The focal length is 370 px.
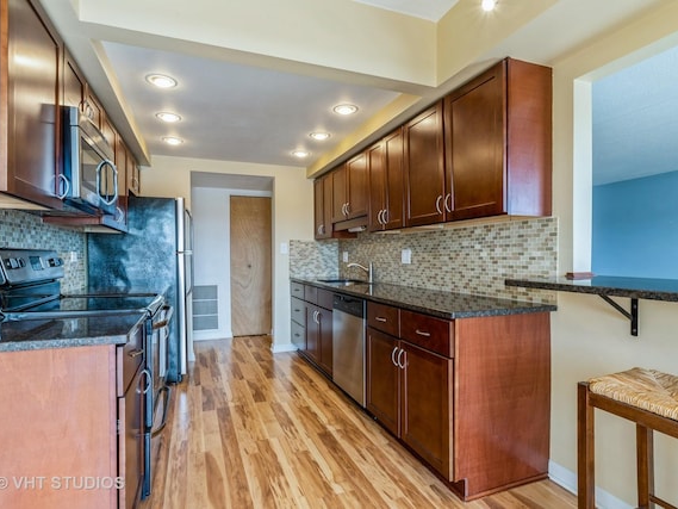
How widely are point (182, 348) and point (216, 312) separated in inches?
67.6

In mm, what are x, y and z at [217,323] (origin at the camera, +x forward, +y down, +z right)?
(5025, 937, -1646)

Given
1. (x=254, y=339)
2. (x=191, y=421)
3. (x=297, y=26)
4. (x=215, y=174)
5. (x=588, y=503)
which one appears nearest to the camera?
(x=588, y=503)

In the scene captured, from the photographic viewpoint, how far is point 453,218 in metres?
2.11

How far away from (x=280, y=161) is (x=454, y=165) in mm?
2534

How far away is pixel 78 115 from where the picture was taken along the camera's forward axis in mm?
1574

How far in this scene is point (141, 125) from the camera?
2.98 metres

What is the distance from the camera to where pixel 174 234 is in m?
3.22

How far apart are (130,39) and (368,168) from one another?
1.93 meters

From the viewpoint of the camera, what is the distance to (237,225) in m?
5.13

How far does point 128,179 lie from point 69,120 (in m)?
1.64

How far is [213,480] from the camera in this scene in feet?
6.17

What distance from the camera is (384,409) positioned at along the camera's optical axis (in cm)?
234

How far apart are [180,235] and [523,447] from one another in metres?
2.92

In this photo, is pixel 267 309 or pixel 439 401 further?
pixel 267 309

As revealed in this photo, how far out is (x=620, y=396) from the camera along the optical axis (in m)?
1.19

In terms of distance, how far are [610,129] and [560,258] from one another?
69.8 inches

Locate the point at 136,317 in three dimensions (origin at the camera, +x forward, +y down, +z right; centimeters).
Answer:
(159, 27, -87)

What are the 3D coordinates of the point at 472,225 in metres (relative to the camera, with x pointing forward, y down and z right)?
(2.39, -0.18, 0.85)

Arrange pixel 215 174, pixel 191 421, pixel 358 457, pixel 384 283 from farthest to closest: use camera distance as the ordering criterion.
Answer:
pixel 215 174 → pixel 384 283 → pixel 191 421 → pixel 358 457

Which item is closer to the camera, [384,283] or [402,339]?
[402,339]

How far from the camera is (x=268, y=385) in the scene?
10.6 feet
